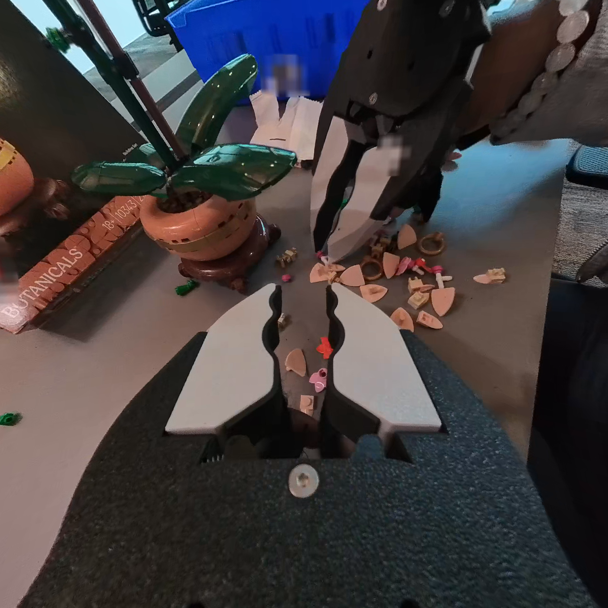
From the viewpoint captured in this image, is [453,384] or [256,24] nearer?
[453,384]

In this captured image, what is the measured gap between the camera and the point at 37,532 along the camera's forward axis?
0.15 m

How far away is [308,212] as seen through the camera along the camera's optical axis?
24.7 cm

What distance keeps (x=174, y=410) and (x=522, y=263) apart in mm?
223

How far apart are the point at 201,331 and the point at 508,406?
208 millimetres

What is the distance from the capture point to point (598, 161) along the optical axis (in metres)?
0.28

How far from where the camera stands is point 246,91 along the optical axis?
171 millimetres

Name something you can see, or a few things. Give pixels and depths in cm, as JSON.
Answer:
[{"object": "blue bin", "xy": [263, 39], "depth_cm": 30.8}, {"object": "built orchid pot", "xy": [197, 230], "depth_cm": 16.0}]

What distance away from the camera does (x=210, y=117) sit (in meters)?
0.16

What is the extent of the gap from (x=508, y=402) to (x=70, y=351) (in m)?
0.32

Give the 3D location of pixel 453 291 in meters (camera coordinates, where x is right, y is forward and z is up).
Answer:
(0.096, 0.163, 0.008)

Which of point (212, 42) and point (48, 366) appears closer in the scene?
point (48, 366)

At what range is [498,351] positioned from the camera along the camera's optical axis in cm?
15.3

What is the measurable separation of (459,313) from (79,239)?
29.8 cm

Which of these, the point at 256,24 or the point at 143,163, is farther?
the point at 256,24

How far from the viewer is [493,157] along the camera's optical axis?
233 mm

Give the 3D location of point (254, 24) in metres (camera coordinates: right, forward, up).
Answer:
(-0.058, 0.297, 0.326)

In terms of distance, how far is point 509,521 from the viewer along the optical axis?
0.154 feet
